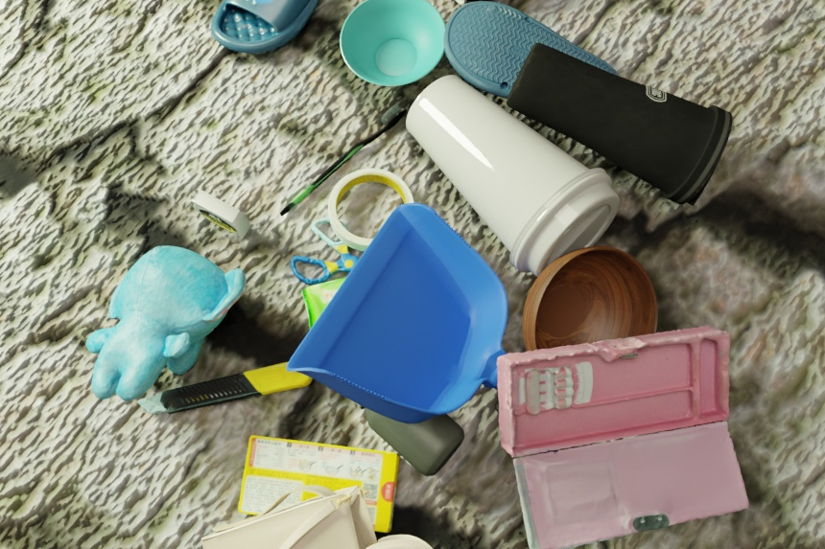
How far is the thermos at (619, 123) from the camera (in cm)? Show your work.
Edge pixels: (522, 67), (717, 164)
Real span parallel to the image plane ≈ 22.4 cm
Apparent span = √((717 - 522)² + (164 - 67)²) = 218 px
Focal length ≈ 880 px
Depth = focal length × real span / apparent span = 880 × 22.4 / 218 = 90.4 cm
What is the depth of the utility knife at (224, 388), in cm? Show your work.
Edge pixels: (141, 406), (304, 374)
Real span parallel to the image plane ≈ 17.4 cm
Apparent span = √((304 - 141)² + (406 - 374)²) = 166 px
Depth = focal length × real span / apparent span = 880 × 17.4 / 166 = 92.2 cm
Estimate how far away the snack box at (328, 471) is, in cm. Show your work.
Edge pixels: (242, 474), (394, 493)
Real span parallel to the image plane ≈ 15.2 cm
Apparent span = √((394 - 242)² + (493 - 474)²) = 153 px
Depth = focal length × real span / apparent span = 880 × 15.2 / 153 = 87.4 cm
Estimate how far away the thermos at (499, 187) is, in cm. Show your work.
Edge pixels: (444, 75), (581, 247)
Real span parallel to the image plane ≈ 23.0 cm
Apparent span = √((581 - 444)² + (247 - 75)²) = 220 px
Depth = focal length × real span / apparent span = 880 × 23.0 / 220 = 92.0 cm
